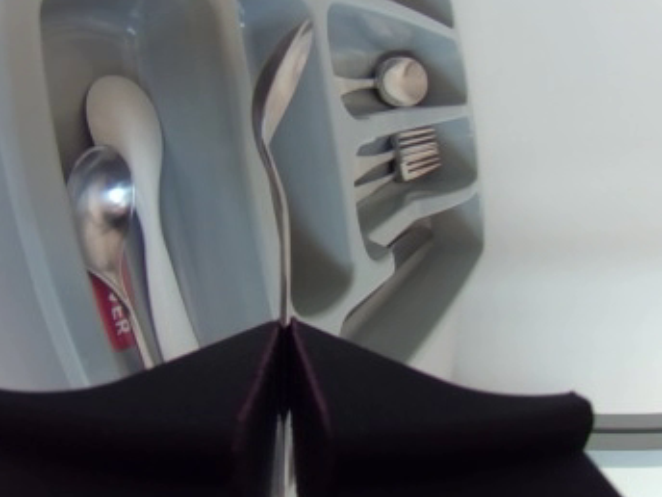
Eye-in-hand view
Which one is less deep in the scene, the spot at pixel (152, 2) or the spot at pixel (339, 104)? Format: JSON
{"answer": "spot at pixel (152, 2)"}
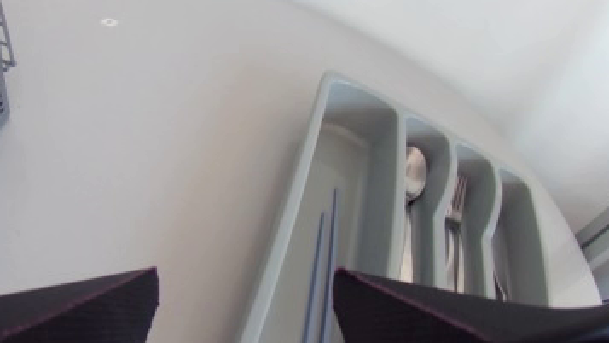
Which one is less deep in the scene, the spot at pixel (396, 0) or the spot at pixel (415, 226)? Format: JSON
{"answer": "spot at pixel (415, 226)"}
